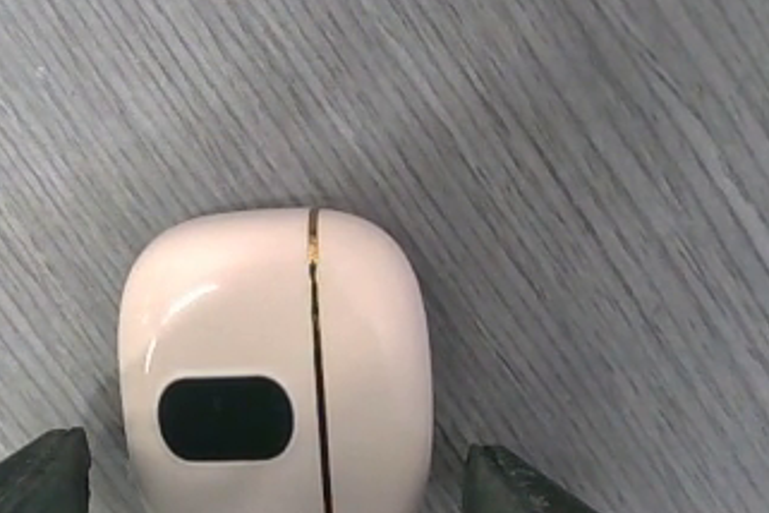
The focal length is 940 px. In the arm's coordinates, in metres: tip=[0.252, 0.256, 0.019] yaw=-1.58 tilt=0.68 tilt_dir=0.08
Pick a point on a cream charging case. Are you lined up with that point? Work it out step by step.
Cream charging case: at (276, 387)
Going straight down, the gripper lands at: (271, 461)
Error right in the image ~ 0.003 m
Error up in the image ~ 0.016 m
Image right, in the arm's axes = (cos(yaw), sin(yaw)) = (cos(-1.58), sin(-1.58)) = (-0.009, -1.000)
Image up, in the arm's axes = (-sin(yaw), cos(yaw)) = (1.000, -0.009)
Move = error right * image right + error up * image up = 0.003 * (-0.009, -1.000) + 0.016 * (1.000, -0.009) = (0.016, -0.003) m
Target = tip + move = (0.252, 0.256) + (0.016, -0.003) = (0.268, 0.253) m
Length of the move = sqrt(0.016**2 + (-0.003)**2) = 0.016 m
Lined up (within 0.02 m)? 0.016 < 0.02, so yes
